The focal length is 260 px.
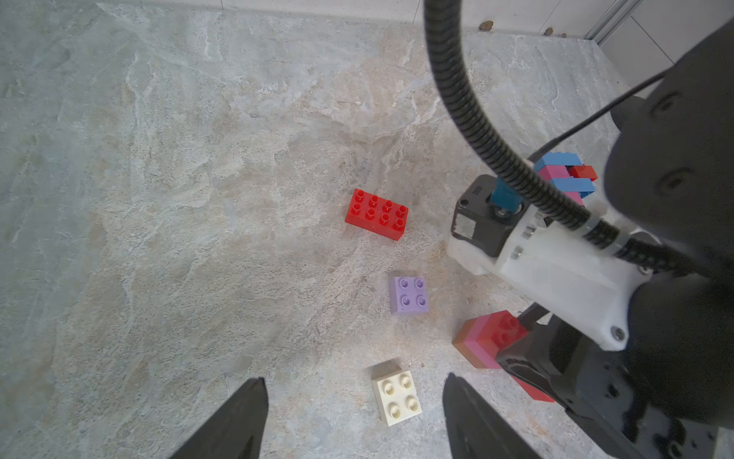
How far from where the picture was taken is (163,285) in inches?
8.58

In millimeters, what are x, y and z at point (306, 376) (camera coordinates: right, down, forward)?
(-41, 106, 214)

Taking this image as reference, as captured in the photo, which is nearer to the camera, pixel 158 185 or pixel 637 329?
pixel 637 329

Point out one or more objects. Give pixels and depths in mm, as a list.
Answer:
- cream brick (397, 397): 207 mm

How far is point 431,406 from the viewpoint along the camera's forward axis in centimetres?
22.4

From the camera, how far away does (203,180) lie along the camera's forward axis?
0.852 feet

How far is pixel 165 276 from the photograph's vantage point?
8.69 inches

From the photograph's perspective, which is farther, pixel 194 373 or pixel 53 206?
pixel 53 206

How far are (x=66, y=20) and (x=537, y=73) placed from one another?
0.678 metres

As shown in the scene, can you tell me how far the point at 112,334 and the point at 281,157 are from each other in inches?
8.19

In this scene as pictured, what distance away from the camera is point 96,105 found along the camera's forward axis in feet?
0.877

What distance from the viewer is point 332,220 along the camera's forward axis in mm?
271

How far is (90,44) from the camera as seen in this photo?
0.294 m

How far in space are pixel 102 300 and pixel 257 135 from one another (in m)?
0.200

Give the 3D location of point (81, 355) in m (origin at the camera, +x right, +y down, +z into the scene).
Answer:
(-0.205, 0.080, 0.190)

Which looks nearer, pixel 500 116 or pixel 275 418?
pixel 275 418

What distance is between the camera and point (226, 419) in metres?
0.071

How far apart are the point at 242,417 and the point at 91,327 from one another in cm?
21.2
